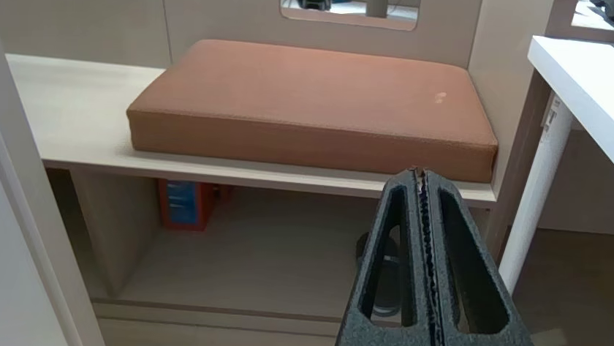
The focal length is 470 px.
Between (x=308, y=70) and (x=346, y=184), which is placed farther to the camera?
(x=308, y=70)

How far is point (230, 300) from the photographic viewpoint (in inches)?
42.90

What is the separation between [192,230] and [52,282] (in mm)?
590

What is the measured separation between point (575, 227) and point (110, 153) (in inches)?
51.94

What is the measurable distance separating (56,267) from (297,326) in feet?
1.81

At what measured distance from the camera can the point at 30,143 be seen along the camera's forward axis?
2.016 feet

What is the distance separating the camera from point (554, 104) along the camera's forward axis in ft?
2.12

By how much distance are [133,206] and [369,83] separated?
23.51 inches

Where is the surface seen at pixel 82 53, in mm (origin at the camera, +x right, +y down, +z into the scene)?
(-567, -302, 1318)

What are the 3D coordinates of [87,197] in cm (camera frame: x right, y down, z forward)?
(-40.8, 4.9, 94.6)

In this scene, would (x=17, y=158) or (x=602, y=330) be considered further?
(x=602, y=330)

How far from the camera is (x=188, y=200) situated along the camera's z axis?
123.0cm

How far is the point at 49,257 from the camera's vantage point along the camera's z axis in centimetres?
65.9

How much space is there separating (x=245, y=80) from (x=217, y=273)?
18.26 inches

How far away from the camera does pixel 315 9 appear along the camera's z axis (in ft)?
3.91

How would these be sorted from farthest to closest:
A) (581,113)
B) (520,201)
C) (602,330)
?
(602,330), (520,201), (581,113)

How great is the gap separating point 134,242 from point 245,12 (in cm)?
61.0

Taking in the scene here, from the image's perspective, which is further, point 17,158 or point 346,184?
point 346,184

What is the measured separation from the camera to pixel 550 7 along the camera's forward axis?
0.65 meters

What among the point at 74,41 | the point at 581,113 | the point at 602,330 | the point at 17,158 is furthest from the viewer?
the point at 74,41

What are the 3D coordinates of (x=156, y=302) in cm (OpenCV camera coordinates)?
(-33.4, 29.4, 108.8)

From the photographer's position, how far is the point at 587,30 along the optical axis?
650 millimetres

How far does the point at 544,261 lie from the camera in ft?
4.16
